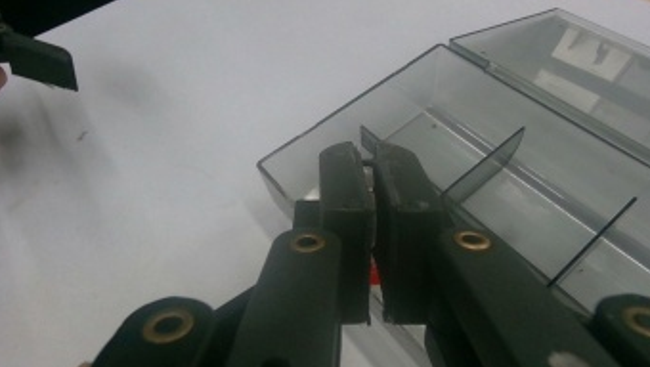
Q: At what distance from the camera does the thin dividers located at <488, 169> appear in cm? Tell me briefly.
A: The range from the camera to the thin dividers located at <488, 169> is 21.0cm.
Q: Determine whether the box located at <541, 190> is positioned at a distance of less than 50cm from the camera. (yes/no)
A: yes
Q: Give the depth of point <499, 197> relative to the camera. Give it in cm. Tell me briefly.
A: Along the camera's viewing axis, point <499, 197> is 21.5cm out.
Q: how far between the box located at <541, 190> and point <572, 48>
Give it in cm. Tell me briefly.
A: The direct distance between the box located at <541, 190> and point <572, 48> works out to 12.2cm.
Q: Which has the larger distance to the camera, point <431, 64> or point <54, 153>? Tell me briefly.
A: Depth comparison of point <431, 64> and point <54, 153>: the farther is point <54, 153>.
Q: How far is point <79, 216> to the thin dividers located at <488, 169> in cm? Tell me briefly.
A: The distance from point <79, 216> to the thin dividers located at <488, 169> is 23.4cm.
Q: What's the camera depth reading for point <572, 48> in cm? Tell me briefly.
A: The camera is separated from point <572, 48> by 27.2cm.
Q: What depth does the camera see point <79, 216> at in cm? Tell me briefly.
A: Point <79, 216> is at a depth of 24.9cm.
